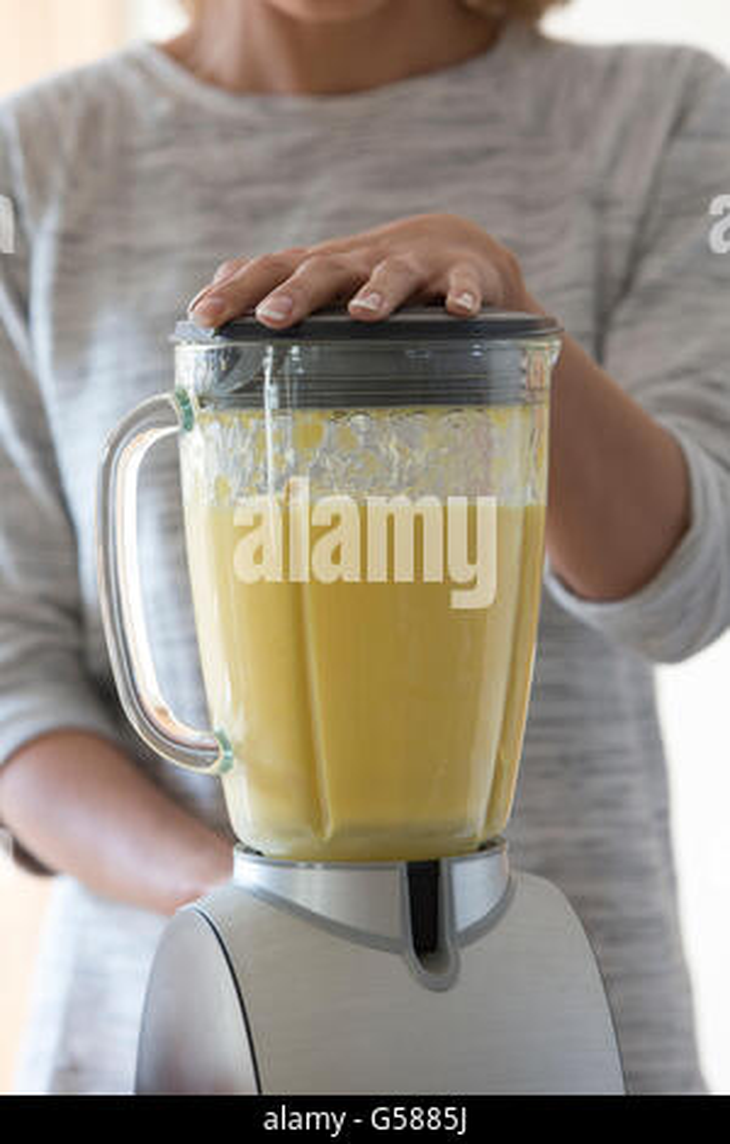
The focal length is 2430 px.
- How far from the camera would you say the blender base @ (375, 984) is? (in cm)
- 99cm or so.
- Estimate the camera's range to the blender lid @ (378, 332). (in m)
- I'd say 0.96m.
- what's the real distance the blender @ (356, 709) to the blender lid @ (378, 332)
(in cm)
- Straight line: 16cm.
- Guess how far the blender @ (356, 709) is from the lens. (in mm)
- About 1004mm.
